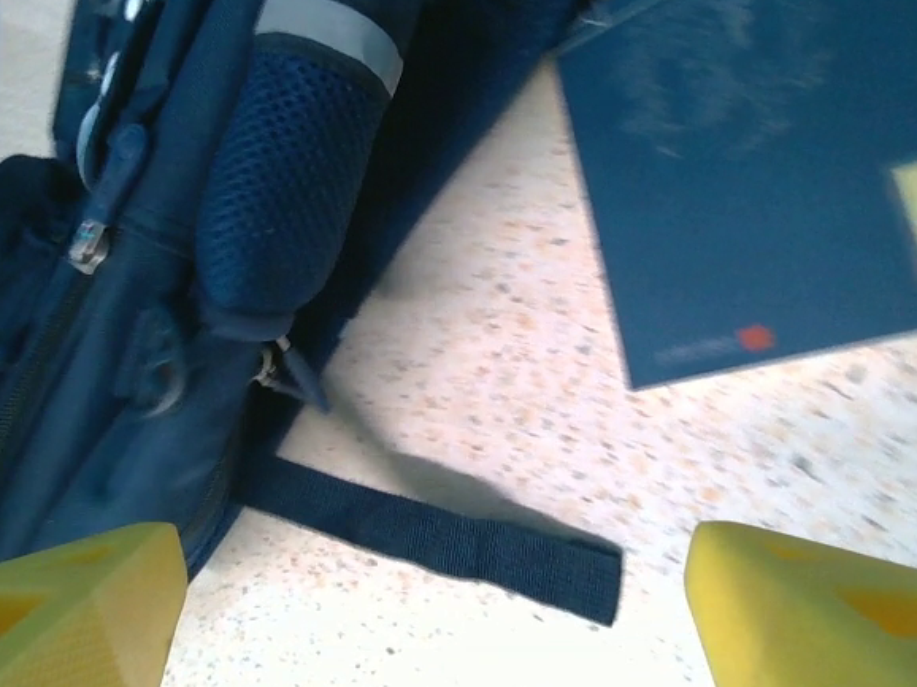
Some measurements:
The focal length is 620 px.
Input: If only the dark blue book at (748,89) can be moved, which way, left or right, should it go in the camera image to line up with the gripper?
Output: left
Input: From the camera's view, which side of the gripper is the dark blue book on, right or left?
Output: right
